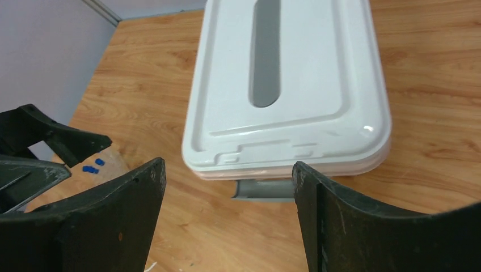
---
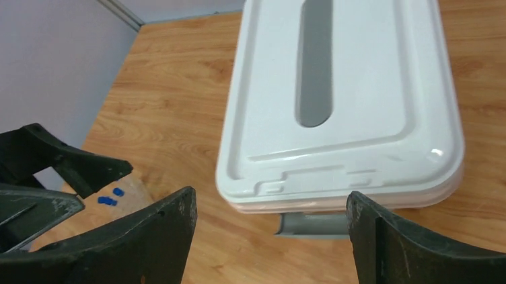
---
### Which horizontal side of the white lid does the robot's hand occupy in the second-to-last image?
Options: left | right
left

